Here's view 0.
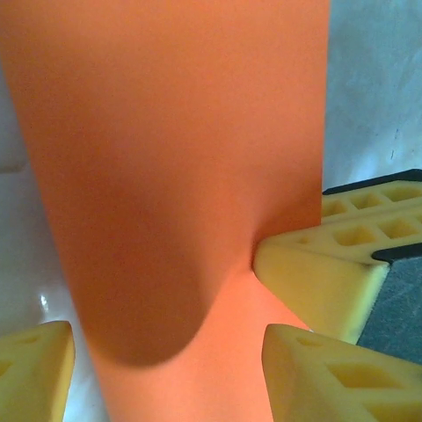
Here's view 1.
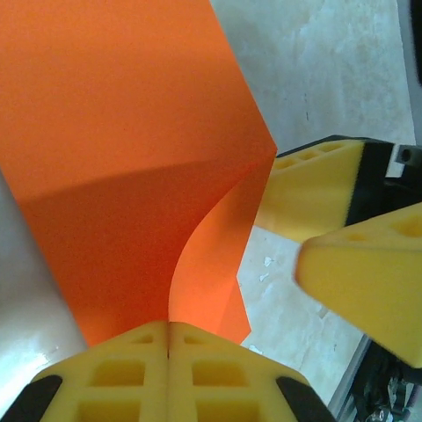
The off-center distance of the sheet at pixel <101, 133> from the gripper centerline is 2.4cm left.
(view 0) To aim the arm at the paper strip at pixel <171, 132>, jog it 0.1cm right and 4.9cm up.
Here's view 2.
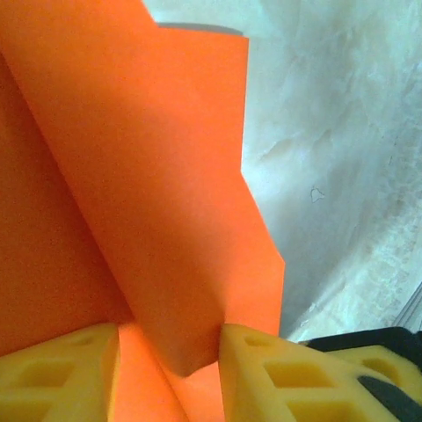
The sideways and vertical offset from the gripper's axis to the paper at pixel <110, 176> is 1.2cm left and 4.7cm up.
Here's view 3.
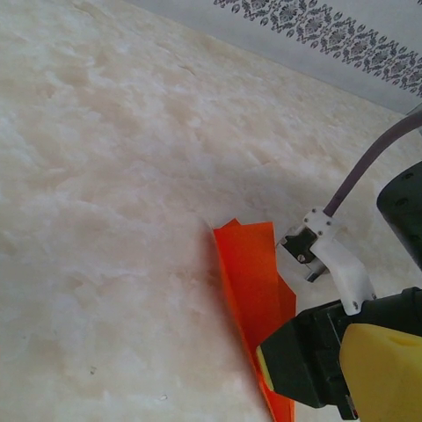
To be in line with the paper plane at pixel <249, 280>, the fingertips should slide 7.0cm right.
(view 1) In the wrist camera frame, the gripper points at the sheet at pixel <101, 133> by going up.
